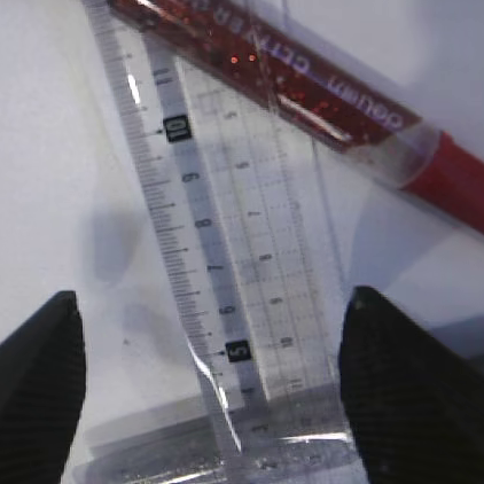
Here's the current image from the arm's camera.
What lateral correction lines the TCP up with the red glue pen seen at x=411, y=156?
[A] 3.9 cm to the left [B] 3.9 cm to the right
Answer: [B]
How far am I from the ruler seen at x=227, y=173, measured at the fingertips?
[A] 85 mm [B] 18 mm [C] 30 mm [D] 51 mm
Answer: [C]
